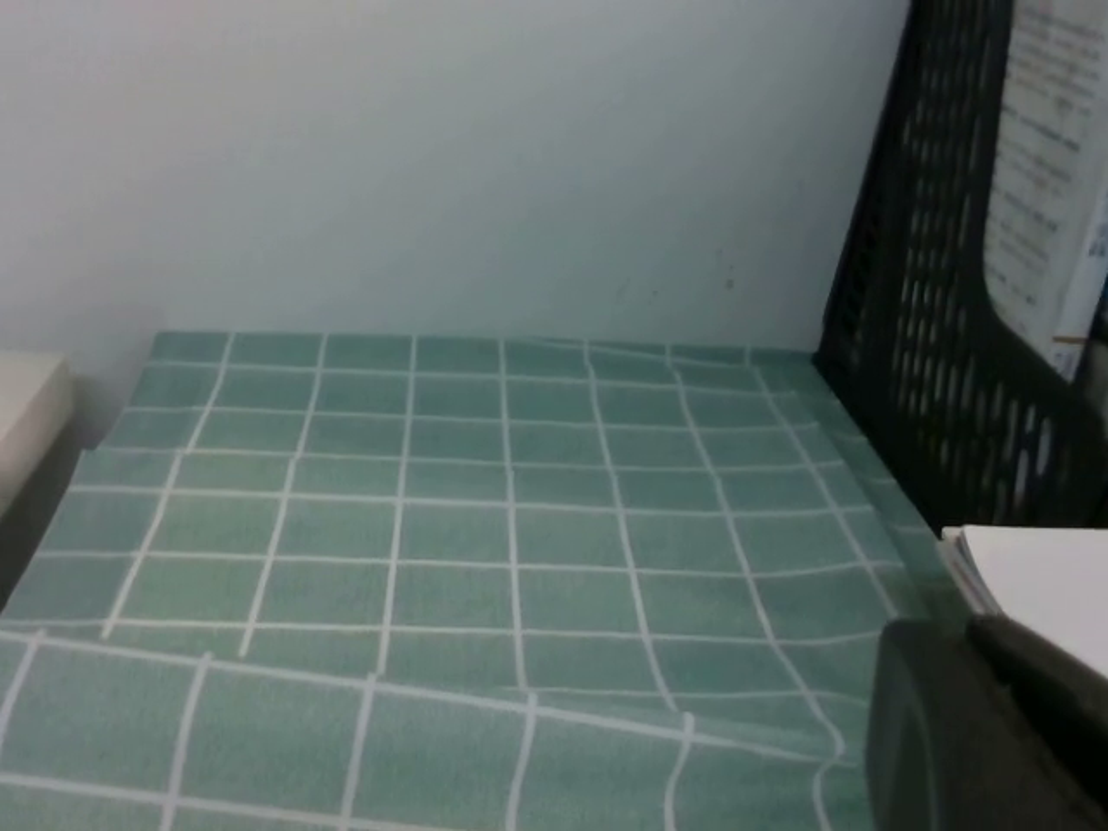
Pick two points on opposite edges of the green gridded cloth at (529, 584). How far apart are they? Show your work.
Actual size: about 34.2 cm
Edge pixels: (22, 579), (913, 589)
Size in pixels = sqrt((913 - 22)^2 + (589 - 579)^2) = 891 px
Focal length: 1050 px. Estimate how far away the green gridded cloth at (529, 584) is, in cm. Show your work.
Distance from the camera = focal length * actual size / size in pixels = 1050 * 34.2 / 891 = 40.3 cm
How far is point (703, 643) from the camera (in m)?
0.392
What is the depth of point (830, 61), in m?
0.546
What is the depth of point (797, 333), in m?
0.622
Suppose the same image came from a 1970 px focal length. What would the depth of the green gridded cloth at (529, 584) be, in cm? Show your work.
Distance from the camera = focal length * actual size / size in pixels = 1970 * 34.2 / 891 = 75.6 cm
